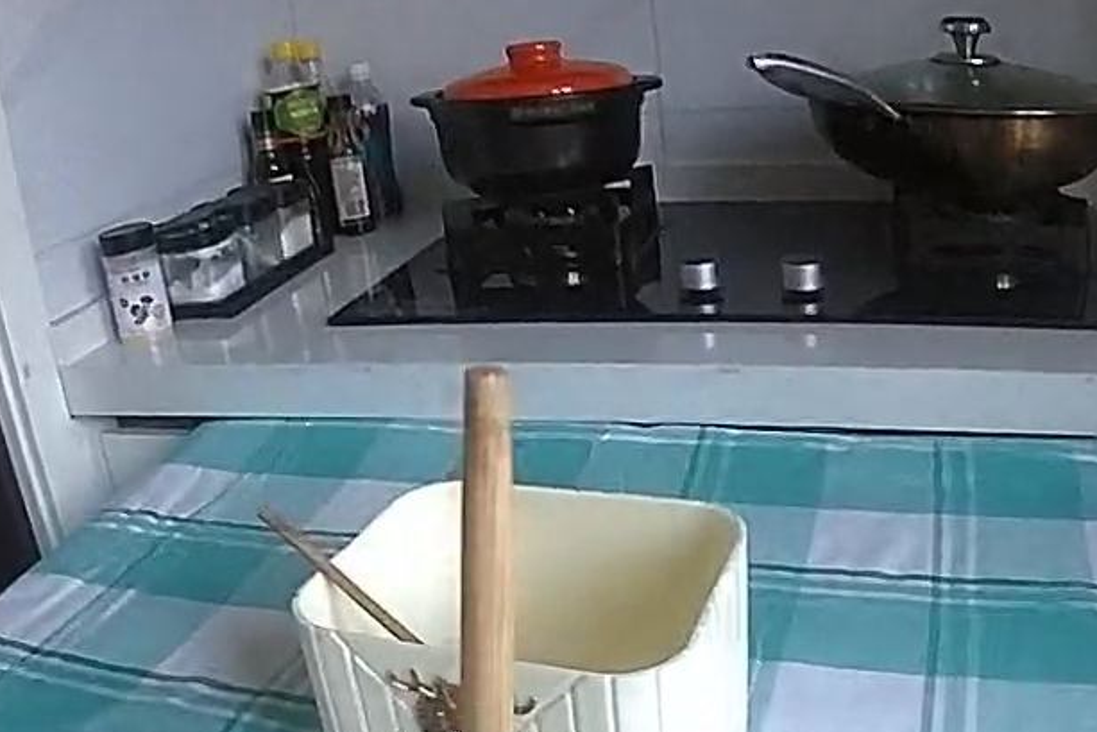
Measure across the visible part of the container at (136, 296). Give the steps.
True size ≈ 11.1 cm
Edges: (124, 226), (145, 339)
Size in the image = √((145 - 124)² + (339 - 226)²) = 115 px
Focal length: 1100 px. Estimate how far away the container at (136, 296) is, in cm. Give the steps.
Depth = focal length × true size / size in the image = 1100 × 11.1 / 115 = 106.2 cm
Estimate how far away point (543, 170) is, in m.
1.034
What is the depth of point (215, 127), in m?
1.226
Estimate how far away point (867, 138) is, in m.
0.890
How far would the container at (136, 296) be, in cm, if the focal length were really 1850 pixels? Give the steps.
Depth = focal length × true size / size in the image = 1850 × 11.1 / 115 = 178.6 cm
